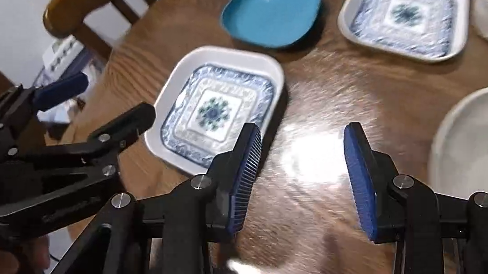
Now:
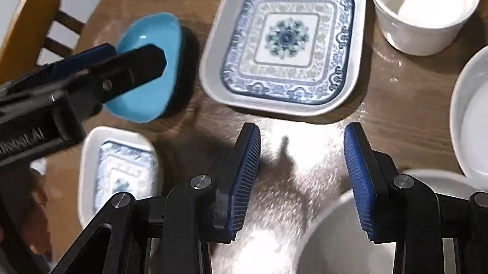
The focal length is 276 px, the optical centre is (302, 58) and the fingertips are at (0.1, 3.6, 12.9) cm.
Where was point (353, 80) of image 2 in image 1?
[456, 49]
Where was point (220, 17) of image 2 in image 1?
out of view
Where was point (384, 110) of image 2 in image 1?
[474, 72]
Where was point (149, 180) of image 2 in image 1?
[256, 101]
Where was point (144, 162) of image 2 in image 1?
[254, 85]
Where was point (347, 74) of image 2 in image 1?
[452, 45]
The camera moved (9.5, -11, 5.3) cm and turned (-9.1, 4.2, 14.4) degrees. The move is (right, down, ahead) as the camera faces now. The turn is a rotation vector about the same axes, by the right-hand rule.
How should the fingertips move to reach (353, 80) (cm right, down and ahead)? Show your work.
Match in image 1: (456, 49)
Lens distortion: too large to triangulate
Depth ≈ 21.4 cm
Right of the camera = (x - centre x) × depth / focal length = (353 - 302) × 21.4 / 276 = 4.0 cm
Down from the camera = (y - centre y) × depth / focal length = (80 - 58) × 21.4 / 276 = 1.7 cm
From the fingertips = (right, down, depth) - fingertips = (4.0, 1.7, 21.4) - (0.1, 3.6, 12.9) = (3.9, -1.9, 8.5) cm
Between the fingers? no
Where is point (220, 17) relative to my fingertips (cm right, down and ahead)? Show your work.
Match in image 1: out of view, so can't triangulate
Depth ≈ 27.0 cm
Right of the camera ≈ -8.4 cm
Down from the camera ≈ -4.3 cm
From the fingertips = (right, down, depth) - fingertips = (-8.4, -4.3, 27.0) - (0.1, 3.6, 12.9) = (-8.5, -7.9, 14.1) cm
Between the fingers? no
